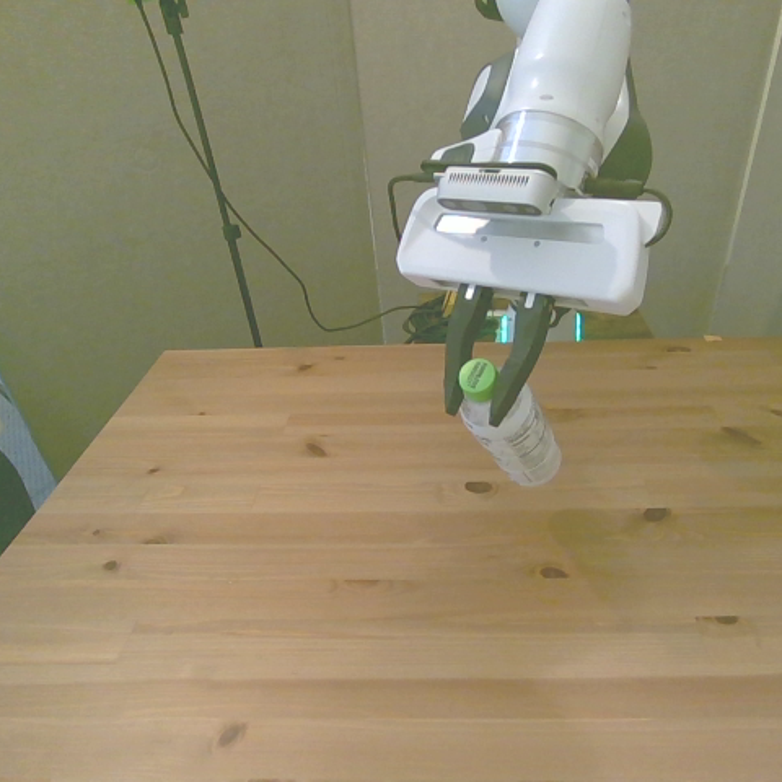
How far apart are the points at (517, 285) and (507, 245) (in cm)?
3.4
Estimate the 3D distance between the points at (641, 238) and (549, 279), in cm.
6.8
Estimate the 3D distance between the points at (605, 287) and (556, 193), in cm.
8.7
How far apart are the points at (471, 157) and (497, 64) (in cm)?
10.2
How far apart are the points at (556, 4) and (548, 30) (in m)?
0.024
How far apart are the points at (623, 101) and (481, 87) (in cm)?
16.5
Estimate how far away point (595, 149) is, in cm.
47.6
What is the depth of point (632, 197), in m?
0.454
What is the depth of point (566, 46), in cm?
46.4
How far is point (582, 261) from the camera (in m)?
0.445
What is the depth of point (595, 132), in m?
0.474
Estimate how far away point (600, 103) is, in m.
0.476
